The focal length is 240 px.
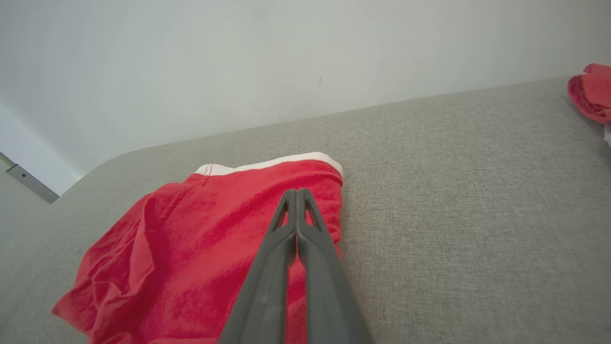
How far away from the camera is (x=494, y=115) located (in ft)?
0.75

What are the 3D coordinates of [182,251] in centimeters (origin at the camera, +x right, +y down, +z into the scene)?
(-9.5, 4.7, 17.8)

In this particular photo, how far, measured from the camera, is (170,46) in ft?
1.65

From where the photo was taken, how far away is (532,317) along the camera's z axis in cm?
11.0

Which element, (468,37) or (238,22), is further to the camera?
(238,22)

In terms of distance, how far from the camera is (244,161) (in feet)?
1.06

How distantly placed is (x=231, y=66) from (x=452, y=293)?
554 mm

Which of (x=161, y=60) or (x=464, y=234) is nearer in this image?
(x=464, y=234)

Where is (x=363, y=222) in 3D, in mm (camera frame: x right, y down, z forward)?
(45, 25, 181)

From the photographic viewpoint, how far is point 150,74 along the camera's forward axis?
0.56 meters

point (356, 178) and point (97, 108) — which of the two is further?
point (97, 108)

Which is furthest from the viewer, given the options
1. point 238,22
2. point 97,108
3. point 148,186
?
point 97,108

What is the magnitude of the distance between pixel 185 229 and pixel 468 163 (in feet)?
0.78

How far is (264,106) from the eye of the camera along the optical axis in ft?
1.81

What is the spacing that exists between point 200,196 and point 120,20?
0.57 metres

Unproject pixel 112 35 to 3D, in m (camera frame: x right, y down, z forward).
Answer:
(-0.443, -0.354, 0.514)

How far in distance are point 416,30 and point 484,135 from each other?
28.8cm

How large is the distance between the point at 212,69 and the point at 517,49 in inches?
22.98

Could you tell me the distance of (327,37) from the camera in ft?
1.41

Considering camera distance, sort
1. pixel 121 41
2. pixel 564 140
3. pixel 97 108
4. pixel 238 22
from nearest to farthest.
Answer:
pixel 564 140, pixel 238 22, pixel 121 41, pixel 97 108

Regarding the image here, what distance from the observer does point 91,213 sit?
353 mm

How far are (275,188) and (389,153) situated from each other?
0.13 meters

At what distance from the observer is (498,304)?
4.66 inches
